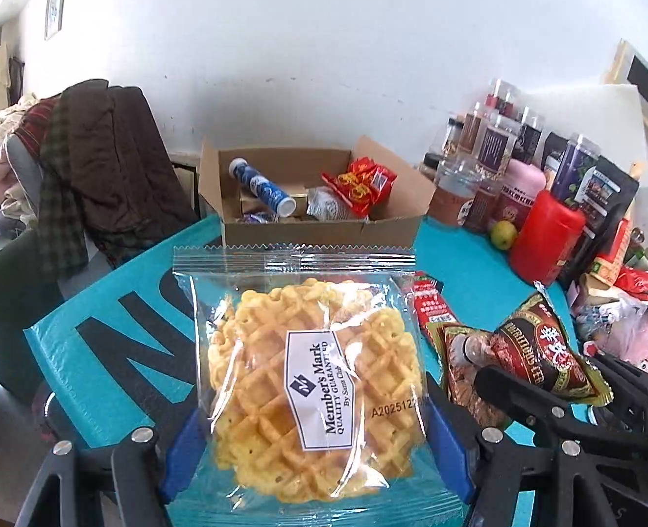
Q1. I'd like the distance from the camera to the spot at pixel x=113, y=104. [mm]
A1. 589 mm

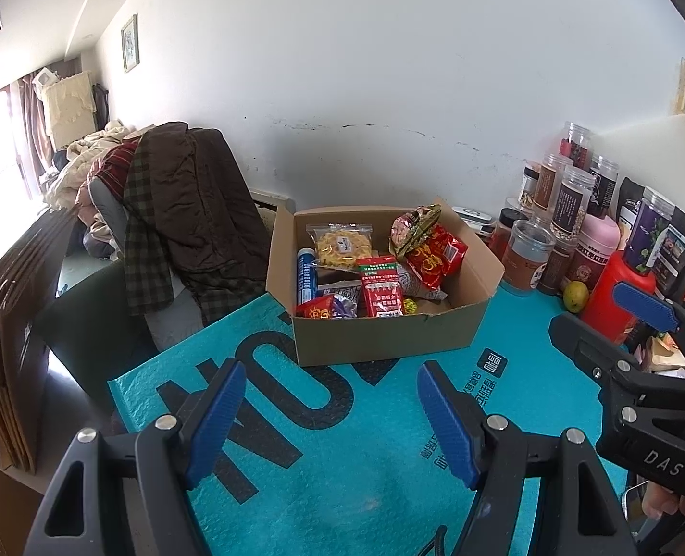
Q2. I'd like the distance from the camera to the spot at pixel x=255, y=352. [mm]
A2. 361 mm

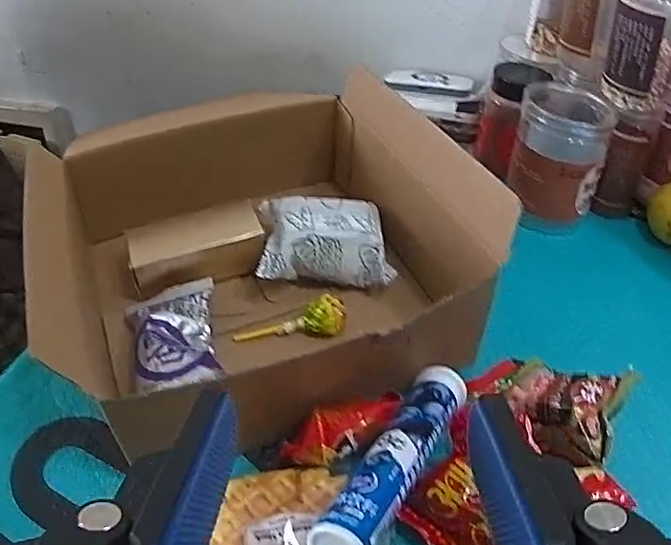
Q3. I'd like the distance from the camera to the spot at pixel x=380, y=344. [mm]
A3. 303 mm

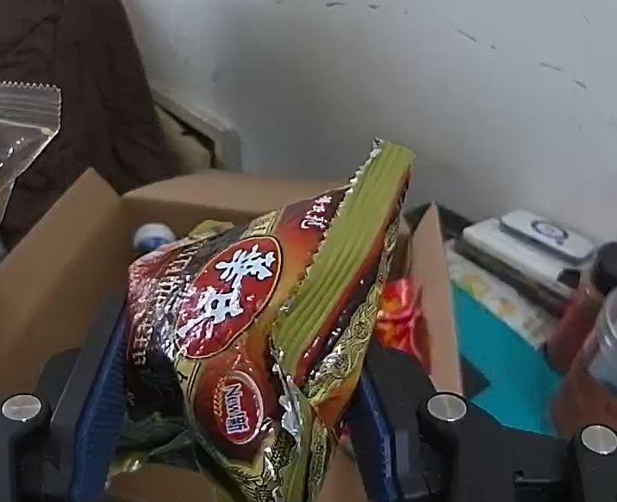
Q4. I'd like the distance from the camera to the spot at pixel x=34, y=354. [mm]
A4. 303 mm

